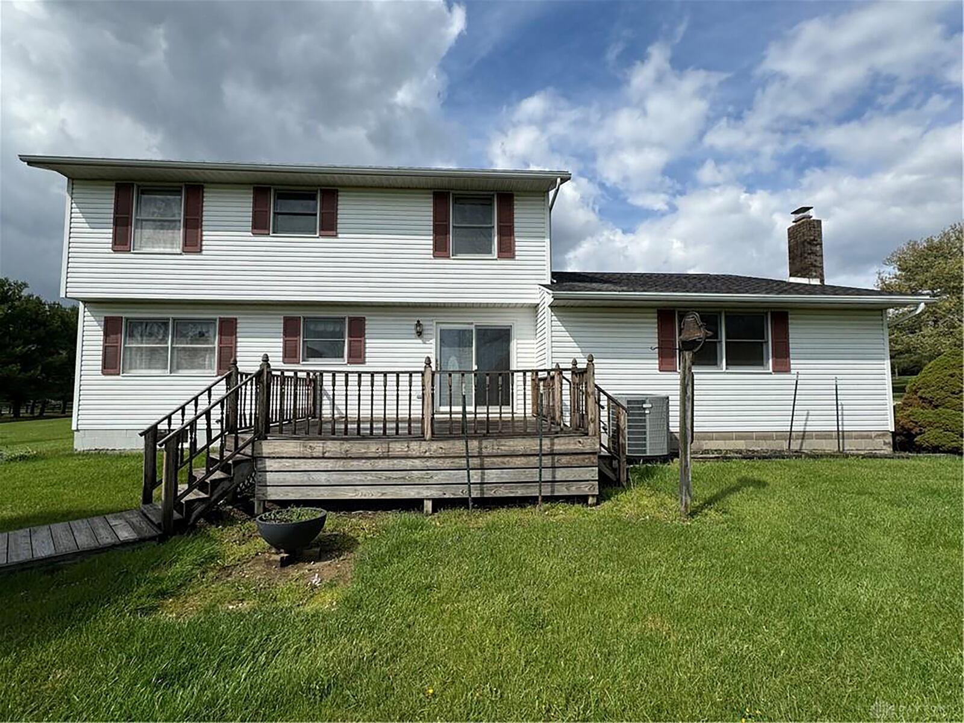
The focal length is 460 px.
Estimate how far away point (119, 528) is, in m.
4.62
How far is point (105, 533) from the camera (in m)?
4.54
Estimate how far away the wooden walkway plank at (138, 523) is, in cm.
469.1
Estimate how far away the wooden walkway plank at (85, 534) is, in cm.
445.7
